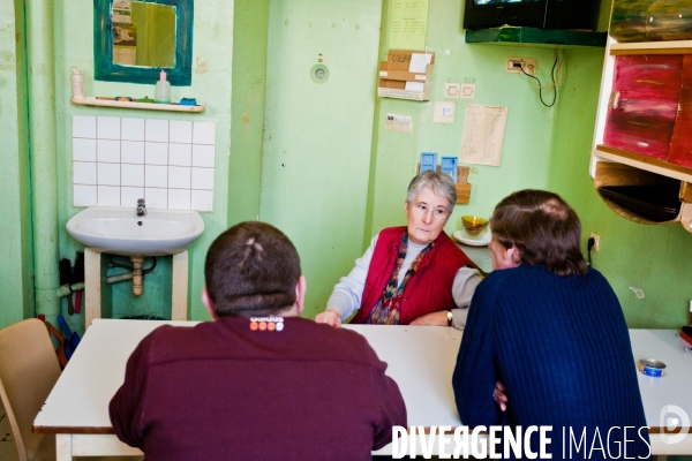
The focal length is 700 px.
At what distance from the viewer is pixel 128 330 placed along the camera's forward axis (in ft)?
7.75

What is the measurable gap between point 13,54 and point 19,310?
4.12ft

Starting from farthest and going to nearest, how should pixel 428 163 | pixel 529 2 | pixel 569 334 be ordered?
pixel 428 163, pixel 529 2, pixel 569 334

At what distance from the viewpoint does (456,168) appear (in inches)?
165

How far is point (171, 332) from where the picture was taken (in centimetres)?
141

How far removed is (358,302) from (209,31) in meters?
1.66

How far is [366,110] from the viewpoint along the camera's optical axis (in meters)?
4.35

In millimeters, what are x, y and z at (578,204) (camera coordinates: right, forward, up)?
(1230, 3705, 137)

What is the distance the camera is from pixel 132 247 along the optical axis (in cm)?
335

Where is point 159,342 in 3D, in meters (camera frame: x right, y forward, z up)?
(-0.37, 1.38, -0.22)

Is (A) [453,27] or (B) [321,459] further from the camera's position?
(A) [453,27]

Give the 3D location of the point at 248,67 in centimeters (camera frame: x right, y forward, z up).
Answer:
(-55, 398, 93)

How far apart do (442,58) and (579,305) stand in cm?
256

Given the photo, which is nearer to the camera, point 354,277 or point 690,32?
point 690,32

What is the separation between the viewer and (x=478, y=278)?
8.95 feet

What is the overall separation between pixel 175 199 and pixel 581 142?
7.21 feet

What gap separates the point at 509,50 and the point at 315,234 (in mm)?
1631

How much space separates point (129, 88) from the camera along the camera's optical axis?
11.8 ft

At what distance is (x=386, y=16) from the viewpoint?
415 cm

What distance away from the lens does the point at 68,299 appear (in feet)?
12.3

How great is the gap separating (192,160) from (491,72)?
1.80m

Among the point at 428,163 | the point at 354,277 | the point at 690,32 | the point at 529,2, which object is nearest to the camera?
the point at 690,32

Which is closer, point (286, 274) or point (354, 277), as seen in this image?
point (286, 274)
